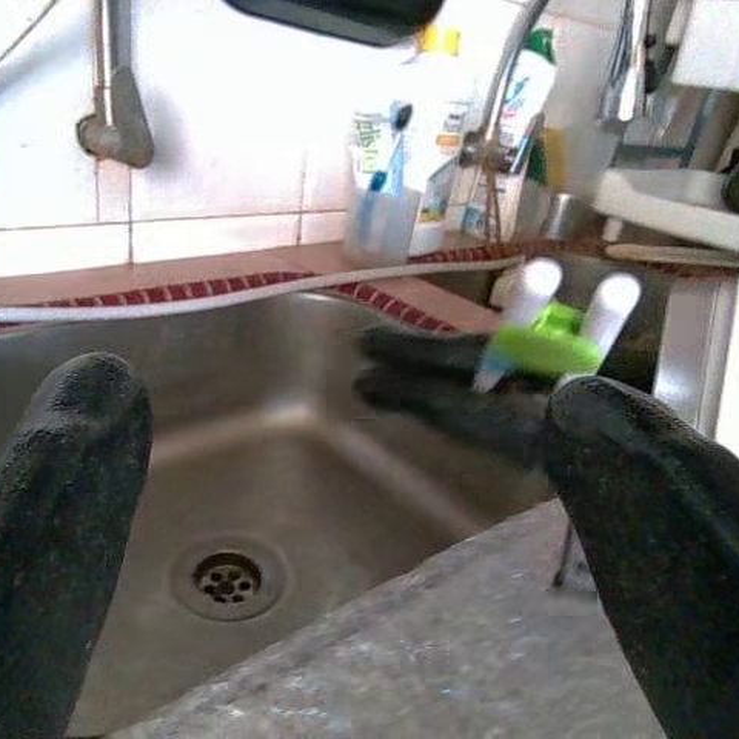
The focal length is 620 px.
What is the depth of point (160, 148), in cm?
52.9
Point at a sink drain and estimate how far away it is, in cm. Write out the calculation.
Position in the image: (228, 578)
Opposite edges: (172, 587), (282, 572)
Apparent size = √((282 − 172)² + (587 − 572)²) = 111 px
True size ≈ 8.1 cm
Distance from the camera = focal length × true size ÷ apparent size = 620 × 8.1 ÷ 111 = 45.2 cm
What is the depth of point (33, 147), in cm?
46.4
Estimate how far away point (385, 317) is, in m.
0.55
